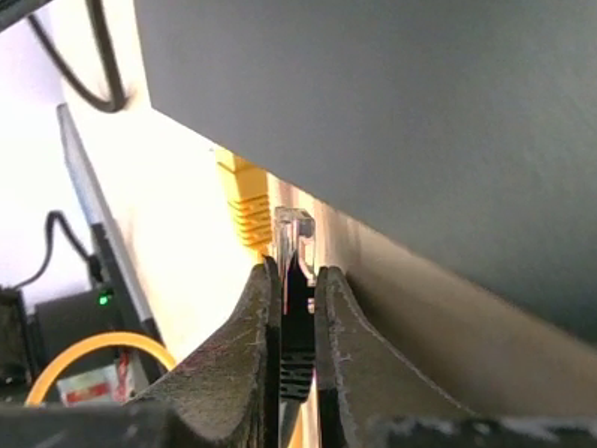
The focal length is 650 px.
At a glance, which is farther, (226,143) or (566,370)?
(226,143)

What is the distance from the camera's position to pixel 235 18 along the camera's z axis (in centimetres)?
10.1

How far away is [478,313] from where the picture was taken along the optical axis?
0.340 feet

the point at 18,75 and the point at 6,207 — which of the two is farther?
the point at 6,207

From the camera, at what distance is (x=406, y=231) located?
0.07m

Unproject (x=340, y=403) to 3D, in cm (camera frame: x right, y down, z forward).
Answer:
(0.5, 2.0, 7.5)

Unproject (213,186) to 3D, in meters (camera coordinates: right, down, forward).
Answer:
(-0.030, -0.013, 0.231)

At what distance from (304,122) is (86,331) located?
17.72 inches

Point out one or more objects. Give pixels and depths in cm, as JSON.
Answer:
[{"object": "plug", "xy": [292, 231], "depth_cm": 15.1}]

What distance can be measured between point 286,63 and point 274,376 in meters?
0.04

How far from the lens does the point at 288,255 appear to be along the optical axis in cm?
14.6

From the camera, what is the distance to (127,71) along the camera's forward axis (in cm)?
32.0

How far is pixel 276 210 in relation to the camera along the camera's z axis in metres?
0.16

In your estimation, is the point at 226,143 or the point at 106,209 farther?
the point at 106,209

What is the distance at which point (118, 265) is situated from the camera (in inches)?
20.40

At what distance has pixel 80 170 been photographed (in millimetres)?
627

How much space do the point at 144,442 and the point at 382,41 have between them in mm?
44

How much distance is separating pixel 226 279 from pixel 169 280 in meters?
0.12
